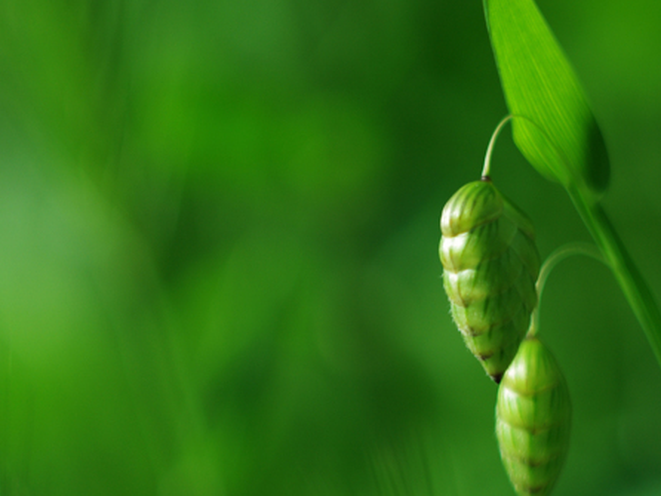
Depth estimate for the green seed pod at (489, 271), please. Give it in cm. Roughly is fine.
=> About 10 cm.
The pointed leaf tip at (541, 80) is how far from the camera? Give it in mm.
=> About 102 mm.
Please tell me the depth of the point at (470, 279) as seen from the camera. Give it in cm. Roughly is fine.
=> About 10 cm.
